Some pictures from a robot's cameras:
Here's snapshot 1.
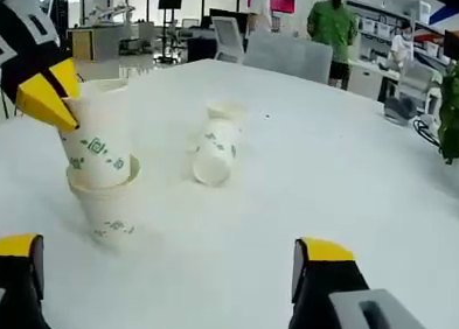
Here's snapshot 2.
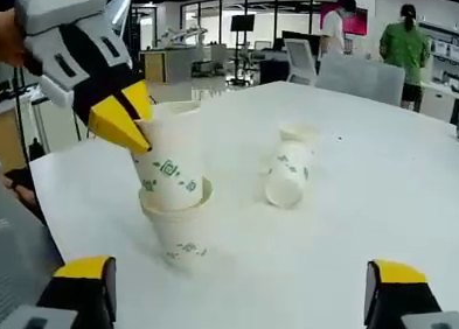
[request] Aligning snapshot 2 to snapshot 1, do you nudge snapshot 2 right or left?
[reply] left
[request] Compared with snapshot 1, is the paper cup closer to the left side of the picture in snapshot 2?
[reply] no
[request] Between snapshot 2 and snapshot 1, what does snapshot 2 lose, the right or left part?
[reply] right
